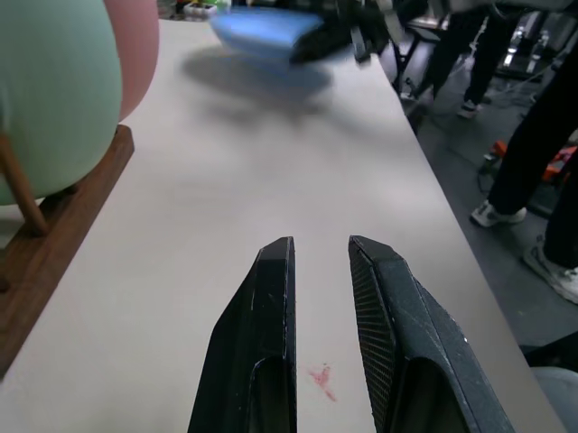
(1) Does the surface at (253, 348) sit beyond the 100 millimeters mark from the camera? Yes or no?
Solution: no
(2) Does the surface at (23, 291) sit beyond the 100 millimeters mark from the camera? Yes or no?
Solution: yes
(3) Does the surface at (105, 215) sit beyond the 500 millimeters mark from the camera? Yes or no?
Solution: no
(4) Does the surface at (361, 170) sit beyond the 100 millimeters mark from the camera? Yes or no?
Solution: yes
